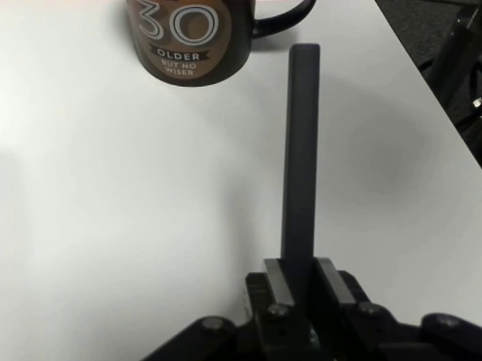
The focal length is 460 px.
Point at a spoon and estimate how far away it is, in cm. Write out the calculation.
Location: (301, 146)
Endpoints: (296, 259), (305, 44)
Apparent size = √((305 − 296)² + (259 − 44)²) = 215 px
Physical size ≈ 7.8 cm
Depth = focal length × physical size ÷ apparent size = 460 × 7.8 ÷ 215 = 16.7 cm
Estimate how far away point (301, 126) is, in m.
0.167
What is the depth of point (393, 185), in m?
0.287
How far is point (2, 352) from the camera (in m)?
0.247
